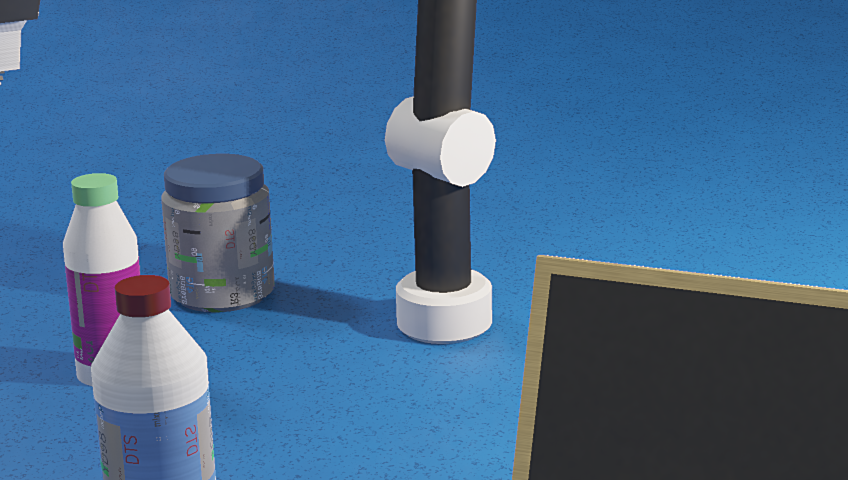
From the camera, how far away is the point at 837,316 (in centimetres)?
90.3

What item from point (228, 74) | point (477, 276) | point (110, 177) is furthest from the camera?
point (228, 74)

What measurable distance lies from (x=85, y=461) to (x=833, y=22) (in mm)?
1236

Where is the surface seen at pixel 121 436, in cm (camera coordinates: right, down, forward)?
(-16.7, 10.9, 101.0)

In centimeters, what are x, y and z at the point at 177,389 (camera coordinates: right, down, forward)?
(-13.5, 8.2, 100.3)

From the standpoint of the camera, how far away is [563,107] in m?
1.821

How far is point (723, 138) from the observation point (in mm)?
1716

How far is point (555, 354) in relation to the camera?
953 millimetres

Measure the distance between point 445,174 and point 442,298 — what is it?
95 millimetres

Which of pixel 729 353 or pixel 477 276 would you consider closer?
pixel 729 353

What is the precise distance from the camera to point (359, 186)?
1.618 metres

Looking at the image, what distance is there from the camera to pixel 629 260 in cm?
143.8

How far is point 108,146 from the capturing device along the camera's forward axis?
1744 millimetres

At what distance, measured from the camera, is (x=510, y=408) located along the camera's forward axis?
3.942ft

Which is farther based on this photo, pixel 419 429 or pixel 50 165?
pixel 50 165

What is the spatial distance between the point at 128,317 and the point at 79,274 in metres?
0.228

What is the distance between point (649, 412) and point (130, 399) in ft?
0.930

